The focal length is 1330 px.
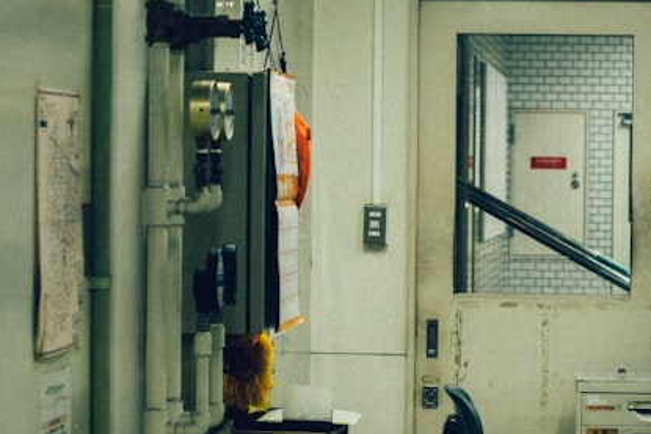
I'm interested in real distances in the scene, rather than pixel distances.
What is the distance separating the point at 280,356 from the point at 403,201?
847mm

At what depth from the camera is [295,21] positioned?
4359 millimetres

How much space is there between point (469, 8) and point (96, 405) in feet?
8.18

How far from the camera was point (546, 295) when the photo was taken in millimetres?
4609

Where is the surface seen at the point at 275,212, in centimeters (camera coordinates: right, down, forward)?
(-11, -1, 298)

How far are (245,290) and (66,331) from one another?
1.55 feet

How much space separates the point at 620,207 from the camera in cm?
456

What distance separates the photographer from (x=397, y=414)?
4.66 m

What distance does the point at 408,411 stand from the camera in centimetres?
467

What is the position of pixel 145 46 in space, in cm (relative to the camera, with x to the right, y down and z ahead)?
(-37, -36, 287)

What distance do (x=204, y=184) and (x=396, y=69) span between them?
6.73 ft

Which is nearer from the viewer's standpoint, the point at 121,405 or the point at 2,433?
the point at 2,433

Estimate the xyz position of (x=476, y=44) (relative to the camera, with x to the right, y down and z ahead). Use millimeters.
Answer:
(530, -608, 4675)

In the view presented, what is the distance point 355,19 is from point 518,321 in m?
1.20

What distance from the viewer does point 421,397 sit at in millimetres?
4675

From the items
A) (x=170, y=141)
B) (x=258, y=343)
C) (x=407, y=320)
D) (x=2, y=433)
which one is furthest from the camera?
(x=407, y=320)

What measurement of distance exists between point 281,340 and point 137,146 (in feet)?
4.67

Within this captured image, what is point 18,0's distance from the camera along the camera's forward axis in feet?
7.37

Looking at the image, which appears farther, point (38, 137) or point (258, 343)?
point (258, 343)

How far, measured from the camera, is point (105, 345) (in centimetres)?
260

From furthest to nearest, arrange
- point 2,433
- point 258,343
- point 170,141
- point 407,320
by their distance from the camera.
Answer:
point 407,320, point 258,343, point 170,141, point 2,433

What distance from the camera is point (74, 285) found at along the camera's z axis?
2515 mm
